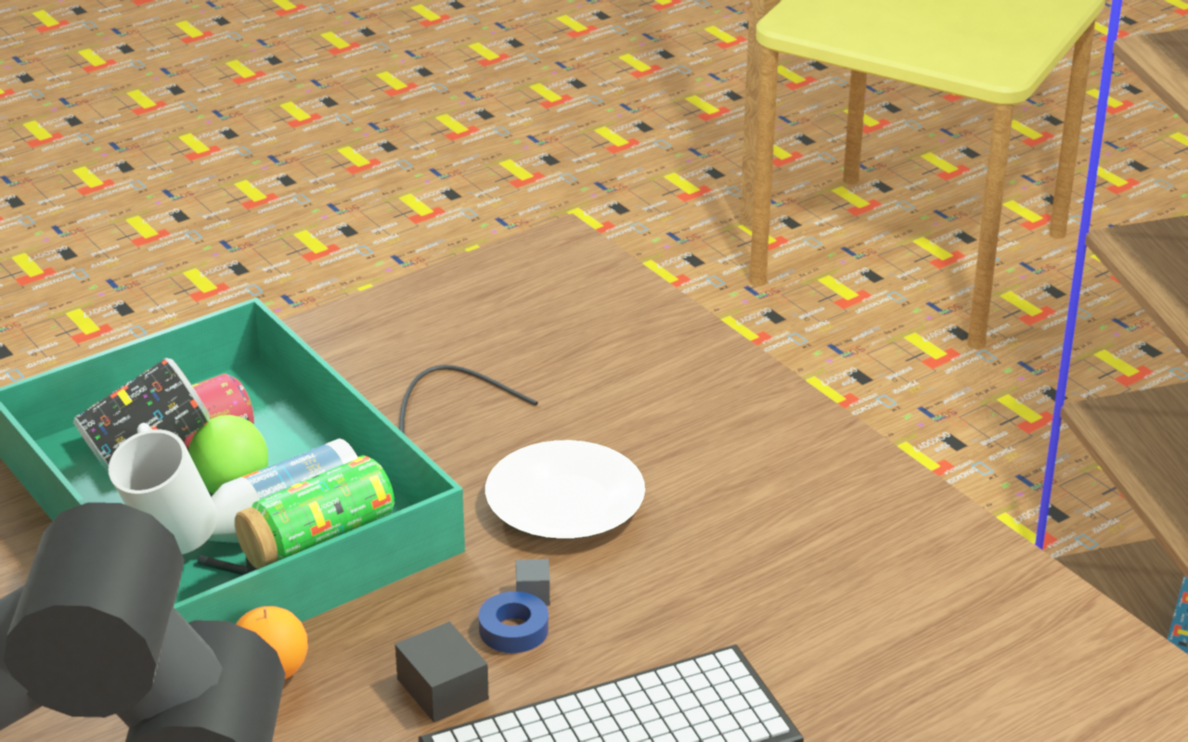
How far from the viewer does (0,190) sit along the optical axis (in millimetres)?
4014

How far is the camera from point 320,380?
232.1 centimetres

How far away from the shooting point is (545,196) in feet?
13.128

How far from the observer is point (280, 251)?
384.8 centimetres

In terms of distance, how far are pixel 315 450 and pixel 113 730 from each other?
14.10 inches

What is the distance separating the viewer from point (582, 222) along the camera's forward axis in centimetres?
267.8

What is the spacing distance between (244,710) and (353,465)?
0.440 m

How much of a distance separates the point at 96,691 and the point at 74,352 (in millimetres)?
2013

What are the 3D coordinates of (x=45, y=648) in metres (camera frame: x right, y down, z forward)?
(-0.390, 0.197, 1.634)

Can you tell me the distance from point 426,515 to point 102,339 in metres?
1.641

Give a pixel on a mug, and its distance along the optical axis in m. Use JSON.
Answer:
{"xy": [164, 485], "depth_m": 2.043}

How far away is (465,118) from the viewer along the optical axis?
423.4 centimetres

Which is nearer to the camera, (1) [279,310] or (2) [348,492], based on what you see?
(2) [348,492]

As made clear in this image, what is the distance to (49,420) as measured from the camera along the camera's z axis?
2317 millimetres

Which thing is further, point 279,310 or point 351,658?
point 279,310

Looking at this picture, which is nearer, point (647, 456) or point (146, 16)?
point (647, 456)

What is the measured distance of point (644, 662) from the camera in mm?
2051

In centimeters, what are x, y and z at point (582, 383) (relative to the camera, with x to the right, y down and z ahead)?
(-1.2, 1.3, 240.8)
